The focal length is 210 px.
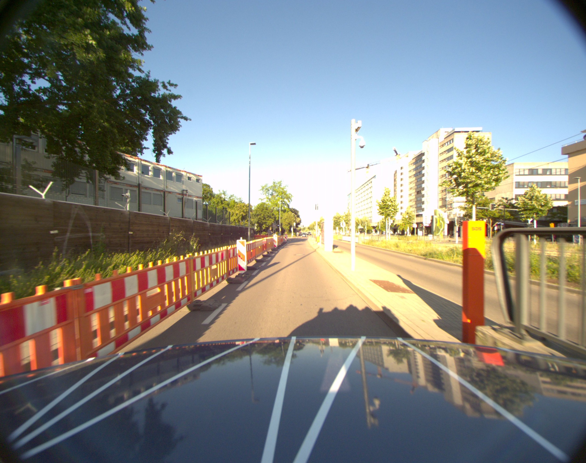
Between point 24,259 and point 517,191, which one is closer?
point 24,259

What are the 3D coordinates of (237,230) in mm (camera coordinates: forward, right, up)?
(21994, -6002, 358)

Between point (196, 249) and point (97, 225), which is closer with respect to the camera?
point (97, 225)

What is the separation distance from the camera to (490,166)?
31.0ft

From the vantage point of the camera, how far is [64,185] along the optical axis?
1340 centimetres

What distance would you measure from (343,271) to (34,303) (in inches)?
310

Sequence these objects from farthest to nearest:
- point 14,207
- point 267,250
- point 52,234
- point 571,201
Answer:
point 571,201 > point 267,250 > point 52,234 > point 14,207

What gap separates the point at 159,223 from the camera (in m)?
9.43

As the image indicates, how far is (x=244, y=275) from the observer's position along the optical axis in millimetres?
6775

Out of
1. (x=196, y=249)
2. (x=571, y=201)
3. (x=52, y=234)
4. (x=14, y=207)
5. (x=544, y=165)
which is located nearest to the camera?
(x=14, y=207)

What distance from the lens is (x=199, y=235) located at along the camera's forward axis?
44.3 feet

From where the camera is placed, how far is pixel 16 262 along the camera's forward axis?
4663 mm

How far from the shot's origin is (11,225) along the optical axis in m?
4.61

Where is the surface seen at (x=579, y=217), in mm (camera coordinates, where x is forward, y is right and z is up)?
(30954, 42938, 2468)

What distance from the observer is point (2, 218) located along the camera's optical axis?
449 centimetres

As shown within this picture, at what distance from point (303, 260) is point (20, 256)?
32.1ft

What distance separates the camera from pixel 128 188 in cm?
1948

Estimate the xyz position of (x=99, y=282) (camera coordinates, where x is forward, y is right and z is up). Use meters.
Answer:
(5.25, -4.96, -1.24)

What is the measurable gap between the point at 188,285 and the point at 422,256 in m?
11.6

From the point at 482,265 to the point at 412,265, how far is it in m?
7.73

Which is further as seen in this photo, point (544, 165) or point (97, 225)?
point (544, 165)

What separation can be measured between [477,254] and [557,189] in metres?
90.3

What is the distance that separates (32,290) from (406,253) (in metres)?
15.1
